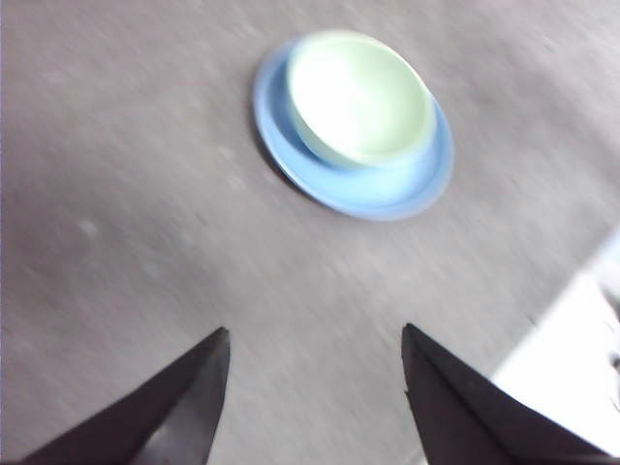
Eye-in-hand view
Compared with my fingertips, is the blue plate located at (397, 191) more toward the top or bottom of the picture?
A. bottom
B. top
B. top
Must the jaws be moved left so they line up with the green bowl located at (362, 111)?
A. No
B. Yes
A. No
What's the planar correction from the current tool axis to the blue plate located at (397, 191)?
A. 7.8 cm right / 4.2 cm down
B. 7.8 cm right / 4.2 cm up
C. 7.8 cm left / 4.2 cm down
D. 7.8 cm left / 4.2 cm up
A. 7.8 cm right / 4.2 cm down
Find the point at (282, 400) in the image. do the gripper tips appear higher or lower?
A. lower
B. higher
B. higher
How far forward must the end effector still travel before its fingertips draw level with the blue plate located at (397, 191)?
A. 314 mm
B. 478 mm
A. 314 mm
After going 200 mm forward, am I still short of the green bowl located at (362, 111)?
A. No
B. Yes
B. Yes
